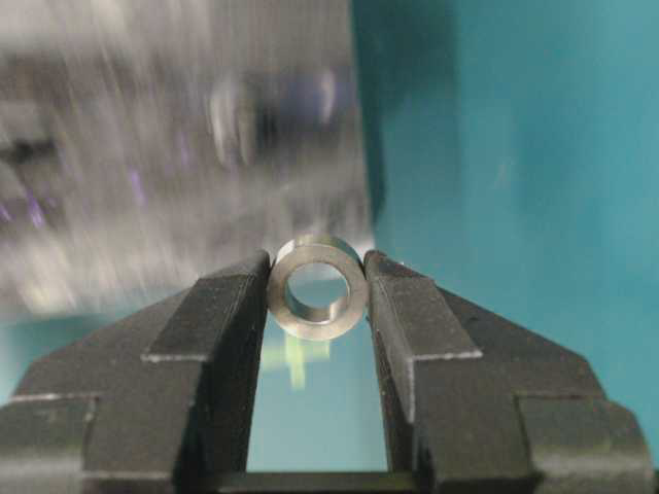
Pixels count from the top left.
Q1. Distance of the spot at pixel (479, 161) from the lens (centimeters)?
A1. 24.2

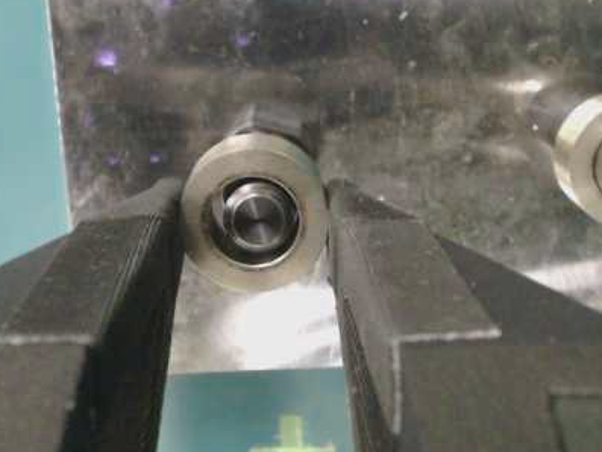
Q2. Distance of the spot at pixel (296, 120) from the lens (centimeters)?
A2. 20.8

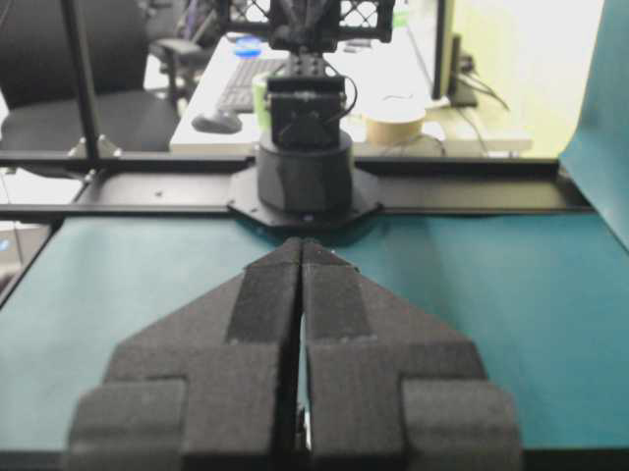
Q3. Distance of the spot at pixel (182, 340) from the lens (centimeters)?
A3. 9.1

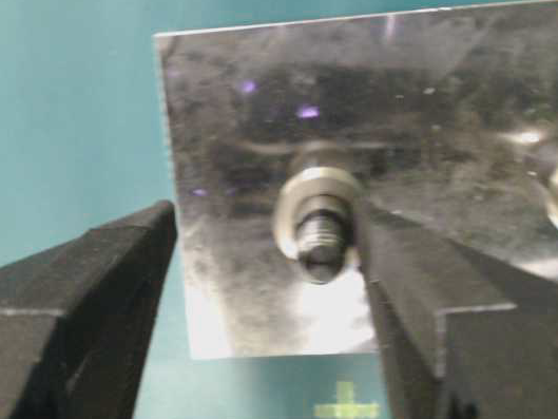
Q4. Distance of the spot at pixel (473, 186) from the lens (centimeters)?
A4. 19.2

